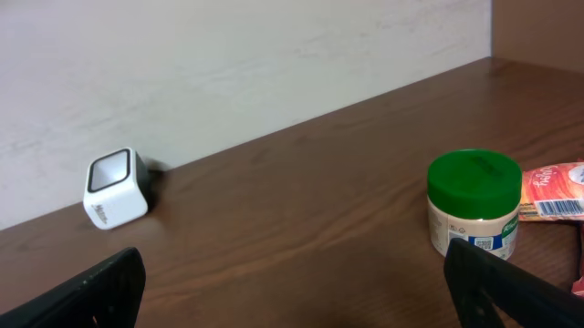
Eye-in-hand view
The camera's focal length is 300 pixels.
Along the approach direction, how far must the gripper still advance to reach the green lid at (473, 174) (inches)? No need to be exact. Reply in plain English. Only counting the approach direction, the green lid at (473, 174) is forward of the fingertip plane by 5 inches.
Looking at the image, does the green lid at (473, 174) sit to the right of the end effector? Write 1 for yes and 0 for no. 1
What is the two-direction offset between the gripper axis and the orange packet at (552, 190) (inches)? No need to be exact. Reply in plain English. The alignment correction needed for the orange packet at (552, 190) in the gripper's frame is 9 inches to the right and 2 inches down.
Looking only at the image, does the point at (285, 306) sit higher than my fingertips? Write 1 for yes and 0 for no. 0.
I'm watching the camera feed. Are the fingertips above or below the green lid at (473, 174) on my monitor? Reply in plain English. In the picture, the fingertips are below the green lid at (473, 174).
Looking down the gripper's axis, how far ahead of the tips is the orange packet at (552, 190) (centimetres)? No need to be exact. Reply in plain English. The fingertips would draw even with the orange packet at (552, 190) after a forward move of 15 centimetres.
